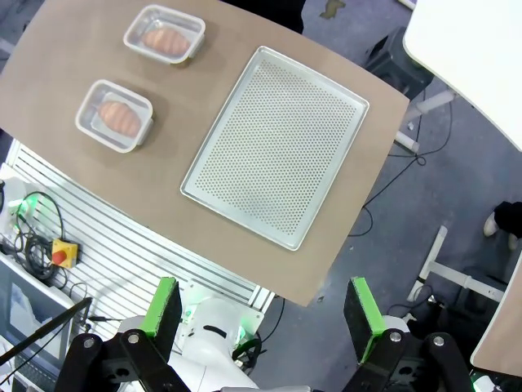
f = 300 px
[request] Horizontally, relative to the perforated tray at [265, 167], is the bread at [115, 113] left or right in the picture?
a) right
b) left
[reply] b)
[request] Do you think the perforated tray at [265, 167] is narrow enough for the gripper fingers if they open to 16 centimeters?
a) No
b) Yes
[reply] a)
